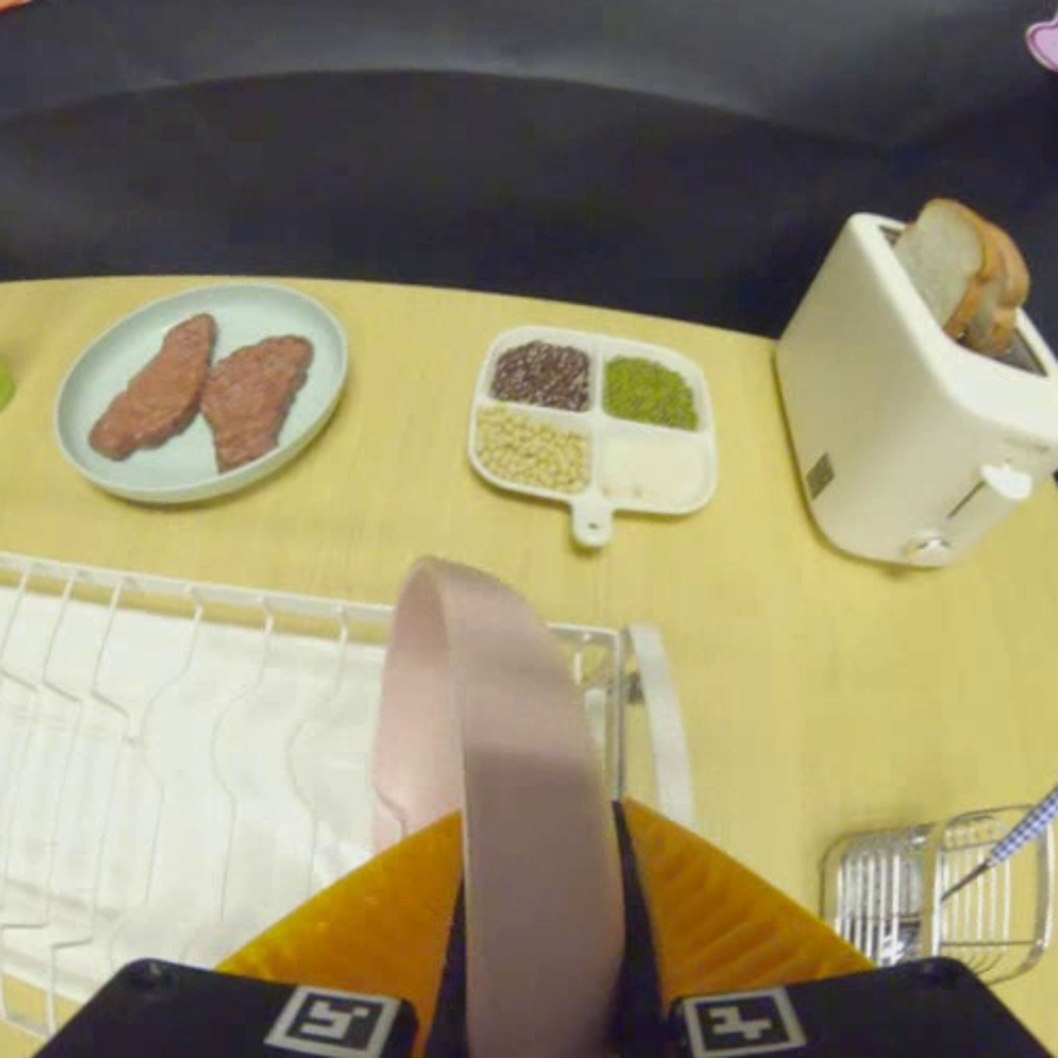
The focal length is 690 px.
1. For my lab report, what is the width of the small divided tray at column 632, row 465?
roughly 171mm
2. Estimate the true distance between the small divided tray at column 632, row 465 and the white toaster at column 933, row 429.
roughly 197mm
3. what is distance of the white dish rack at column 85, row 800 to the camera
roughly 259mm
